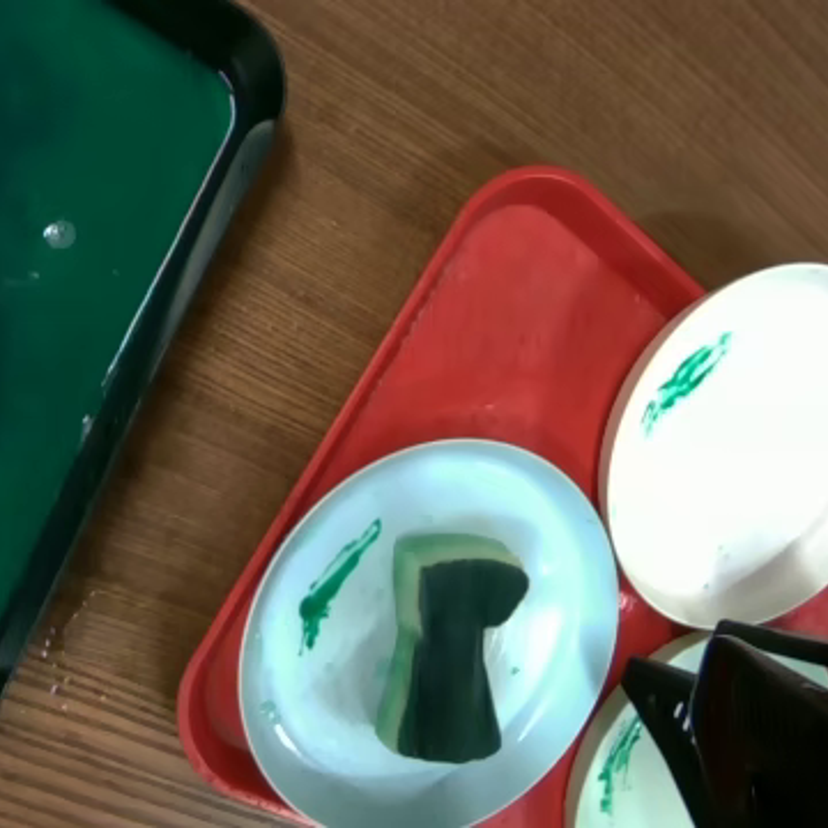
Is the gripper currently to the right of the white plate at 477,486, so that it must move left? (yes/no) No
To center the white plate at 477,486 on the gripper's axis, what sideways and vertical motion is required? Move the gripper 69 mm right and 105 mm down.
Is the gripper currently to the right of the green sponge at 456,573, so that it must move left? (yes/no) No
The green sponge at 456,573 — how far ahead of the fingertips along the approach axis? It's 175 mm.
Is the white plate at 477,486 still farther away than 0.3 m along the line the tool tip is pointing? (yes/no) No
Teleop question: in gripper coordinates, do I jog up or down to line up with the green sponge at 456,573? Move the gripper down.
